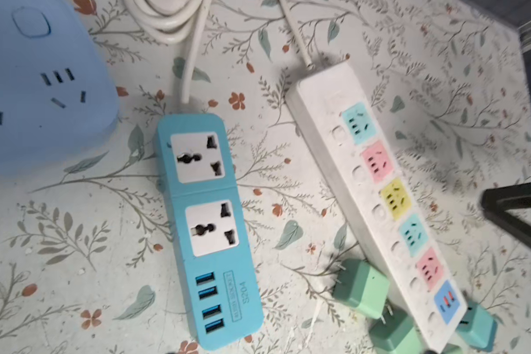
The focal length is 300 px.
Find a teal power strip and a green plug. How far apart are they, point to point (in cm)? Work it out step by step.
Teal power strip: pixel (197, 182), depth ≈ 21.6 cm
Green plug: pixel (362, 286), depth ≈ 27.9 cm
Gap in the image plane ≈ 15.9 cm
Depth gap = 27.9 - 21.6 = 6.3 cm
Total distance = sqrt(gap in the image plane^2 + depth gap^2) = sqrt(15.9^2 + 6.3^2) = 17.1 cm
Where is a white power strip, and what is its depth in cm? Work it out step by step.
Position in the image: (330, 106)
Opposite edges: (313, 74), (447, 341)
Apparent size = sqrt((447 - 313)^2 + (341 - 74)^2) = 299 px
True size ≈ 29.8 cm
Distance = focal length * true size / apparent size = 300 * 29.8 / 299 = 29.9 cm
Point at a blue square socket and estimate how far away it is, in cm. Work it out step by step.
Position in the image: (356, 117)
Opposite edges: (351, 107), (367, 140)
Apparent size = sqrt((367 - 351)^2 + (140 - 107)^2) = 37 px
True size ≈ 3.6 cm
Distance = focal length * true size / apparent size = 300 * 3.6 / 37 = 29.2 cm
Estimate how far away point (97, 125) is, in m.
0.190
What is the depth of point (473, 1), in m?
0.571
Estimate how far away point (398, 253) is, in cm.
30.3
